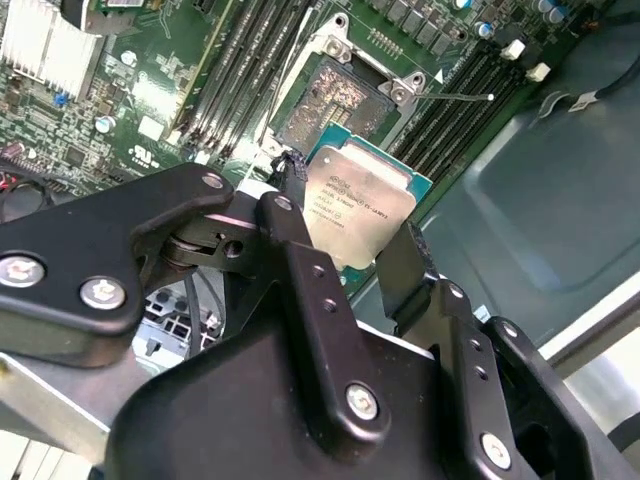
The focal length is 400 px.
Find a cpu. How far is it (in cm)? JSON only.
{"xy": [359, 200], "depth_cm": 15.0}
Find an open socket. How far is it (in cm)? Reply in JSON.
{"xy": [335, 100], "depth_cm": 24.0}
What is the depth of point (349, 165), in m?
0.14
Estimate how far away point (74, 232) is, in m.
0.07
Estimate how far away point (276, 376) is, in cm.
6.9
